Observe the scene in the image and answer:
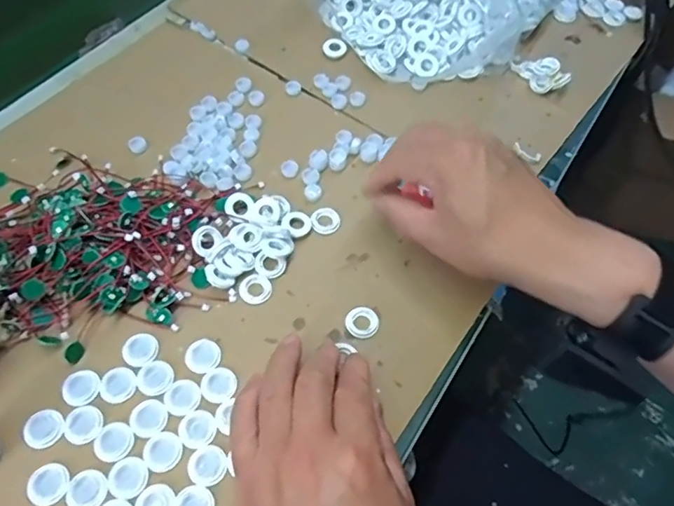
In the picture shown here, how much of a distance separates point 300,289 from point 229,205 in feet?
0.291

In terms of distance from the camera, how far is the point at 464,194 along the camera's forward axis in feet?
1.037

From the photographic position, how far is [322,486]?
258 millimetres

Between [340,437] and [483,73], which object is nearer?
[340,437]

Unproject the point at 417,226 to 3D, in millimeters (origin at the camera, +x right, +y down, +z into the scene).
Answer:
(53, -18, 347)

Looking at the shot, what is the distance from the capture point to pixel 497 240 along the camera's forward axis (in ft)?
1.031

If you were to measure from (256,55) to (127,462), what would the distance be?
1.255 feet

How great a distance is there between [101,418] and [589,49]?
556 millimetres

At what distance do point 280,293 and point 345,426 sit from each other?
0.432 feet

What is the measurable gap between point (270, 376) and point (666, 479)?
1.033 meters

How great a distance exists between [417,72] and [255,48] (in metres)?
0.163

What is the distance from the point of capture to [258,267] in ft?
1.271

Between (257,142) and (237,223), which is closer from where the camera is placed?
(237,223)

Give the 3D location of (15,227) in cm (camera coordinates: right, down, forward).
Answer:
(-24.1, -1.9, 39.4)

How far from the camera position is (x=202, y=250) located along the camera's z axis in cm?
38.5

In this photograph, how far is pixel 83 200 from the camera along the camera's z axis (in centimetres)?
39.4

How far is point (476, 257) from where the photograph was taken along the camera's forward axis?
1.072 feet

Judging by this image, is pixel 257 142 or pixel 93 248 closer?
pixel 93 248

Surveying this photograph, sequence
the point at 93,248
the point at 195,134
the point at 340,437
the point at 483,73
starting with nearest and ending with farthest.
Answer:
1. the point at 340,437
2. the point at 93,248
3. the point at 195,134
4. the point at 483,73

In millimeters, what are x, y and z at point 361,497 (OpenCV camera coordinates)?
(12, 119, 255)

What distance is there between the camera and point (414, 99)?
49.1 centimetres

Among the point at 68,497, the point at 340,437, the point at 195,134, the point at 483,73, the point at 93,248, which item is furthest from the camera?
the point at 483,73

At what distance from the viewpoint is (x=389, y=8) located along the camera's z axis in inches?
20.82
